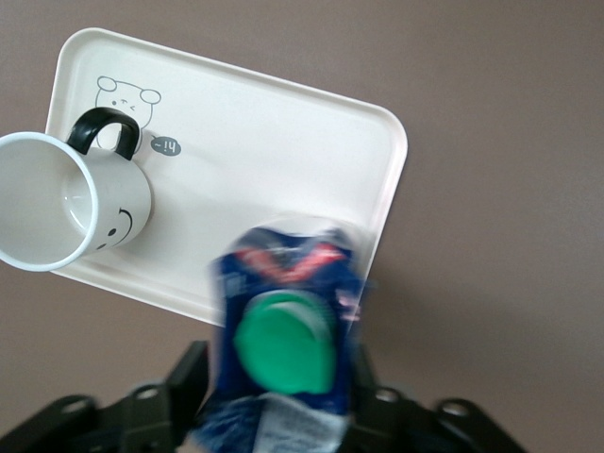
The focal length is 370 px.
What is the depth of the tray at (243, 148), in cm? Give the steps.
Real size ≈ 22.7 cm
Edge pixels: (175, 312), (243, 69)
Size in the image = sqrt((243 - 175)^2 + (312 - 69)^2) = 252 px
Distance = focal length * real size / size in the image = 370 * 22.7 / 252 = 33.3 cm
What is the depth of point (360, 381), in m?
0.123
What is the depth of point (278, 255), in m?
0.152
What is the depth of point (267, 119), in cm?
31.4
